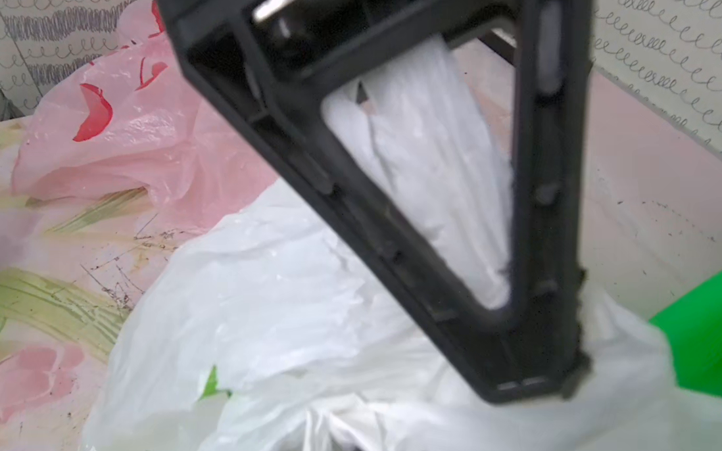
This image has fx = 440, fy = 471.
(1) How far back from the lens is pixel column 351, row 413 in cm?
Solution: around 10.3 centimetres
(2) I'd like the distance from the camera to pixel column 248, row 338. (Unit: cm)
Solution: around 12.7 centimetres
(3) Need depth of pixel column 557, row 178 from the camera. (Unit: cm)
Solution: around 6.9 centimetres
